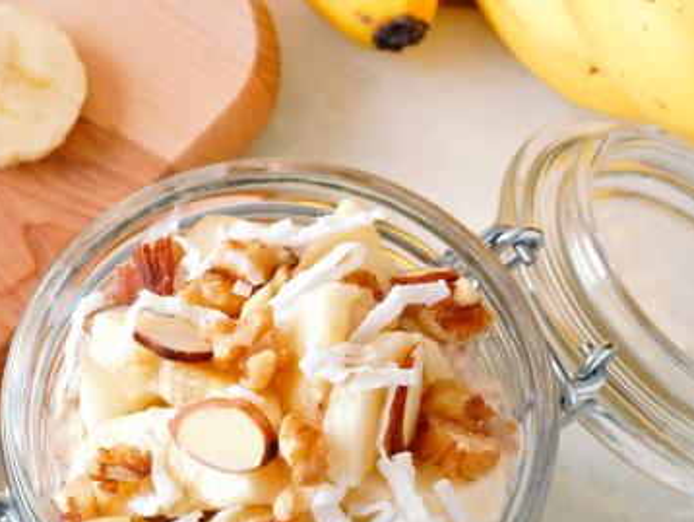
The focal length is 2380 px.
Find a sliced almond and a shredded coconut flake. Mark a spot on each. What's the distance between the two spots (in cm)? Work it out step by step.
Sliced almond: pixel (406, 406), depth ~ 36.1 cm
Shredded coconut flake: pixel (301, 231), depth ~ 38.1 cm
Offset in the image plane ~ 3.2 cm
Depth offset = 38.1 - 36.1 = 2.0 cm
Distance = sqrt(offset in the image plane**2 + depth offset**2) = sqrt(3.2**2 + 2.0**2) = 3.8 cm
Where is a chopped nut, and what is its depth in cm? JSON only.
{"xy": [456, 449], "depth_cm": 36.4}
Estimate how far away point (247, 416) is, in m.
0.357
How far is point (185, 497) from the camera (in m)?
0.366
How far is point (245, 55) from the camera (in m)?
0.482
